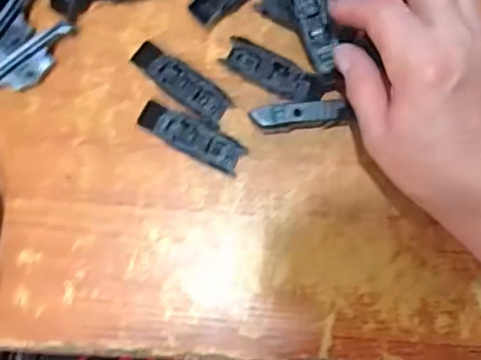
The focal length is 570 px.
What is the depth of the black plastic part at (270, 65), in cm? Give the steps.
Opposite edges: (228, 52), (320, 97)
Physical span ≈ 6.6 cm
Span in the image = √((320 − 228)² + (97 − 52)²) = 102 px
Distance = focal length × physical span / span in the image = 570 × 6.6 / 102 = 36.9 cm
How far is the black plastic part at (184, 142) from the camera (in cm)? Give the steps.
Opposite edges: (142, 110), (237, 162)
Physical span ≈ 6.8 cm
Span in the image = √((237 − 142)² + (162 − 110)²) = 108 px
Distance = focal length × physical span / span in the image = 570 × 6.8 / 108 = 35.9 cm
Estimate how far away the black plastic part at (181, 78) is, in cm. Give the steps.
Opposite edges: (136, 51), (224, 113)
Physical span ≈ 6.8 cm
Span in the image = √((224 − 136)² + (113 − 51)²) = 108 px
Distance = focal length × physical span / span in the image = 570 × 6.8 / 108 = 35.9 cm
